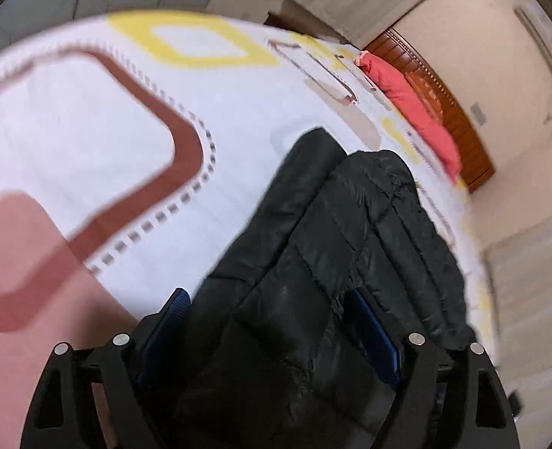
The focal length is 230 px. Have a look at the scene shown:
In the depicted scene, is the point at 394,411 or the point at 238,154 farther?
the point at 238,154

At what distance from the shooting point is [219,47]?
26.9 centimetres

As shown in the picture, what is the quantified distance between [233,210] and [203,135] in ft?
0.23

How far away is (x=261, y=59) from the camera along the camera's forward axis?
0.32 metres

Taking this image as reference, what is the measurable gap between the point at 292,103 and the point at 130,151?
232mm

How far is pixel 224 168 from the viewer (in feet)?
0.57

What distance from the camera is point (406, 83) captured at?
3.295 ft

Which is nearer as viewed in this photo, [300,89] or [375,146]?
[300,89]

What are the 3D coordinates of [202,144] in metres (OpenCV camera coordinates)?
(-0.058, -0.064, 0.173)

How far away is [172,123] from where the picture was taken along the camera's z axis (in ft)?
0.54

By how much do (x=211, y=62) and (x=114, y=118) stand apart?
0.16m

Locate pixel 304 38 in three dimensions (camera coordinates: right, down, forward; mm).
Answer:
(104, -651, 630)

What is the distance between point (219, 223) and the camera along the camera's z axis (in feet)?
0.50

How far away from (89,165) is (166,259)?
8.3 centimetres

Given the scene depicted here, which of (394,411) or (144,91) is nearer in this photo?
(394,411)

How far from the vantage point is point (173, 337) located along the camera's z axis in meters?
0.09

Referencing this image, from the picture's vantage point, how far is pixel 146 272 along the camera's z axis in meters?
0.11
